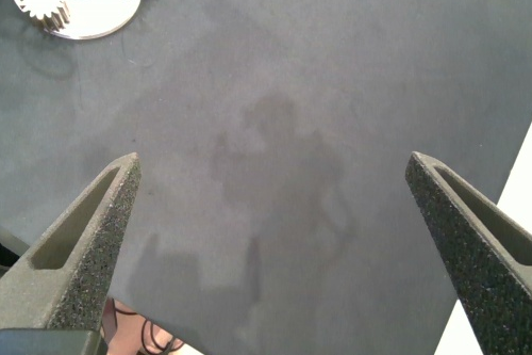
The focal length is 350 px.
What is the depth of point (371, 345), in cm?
37.9
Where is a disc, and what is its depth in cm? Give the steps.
Position in the image: (79, 20)
Edge pixels: (26, 13), (134, 13)
Size in the image = 134 - 26 = 108 px
Actual size: about 10.9 cm
Distance = focal length * actual size / size in the image = 350 * 10.9 / 108 = 35.3 cm
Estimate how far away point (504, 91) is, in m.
0.46
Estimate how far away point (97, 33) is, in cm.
37.3
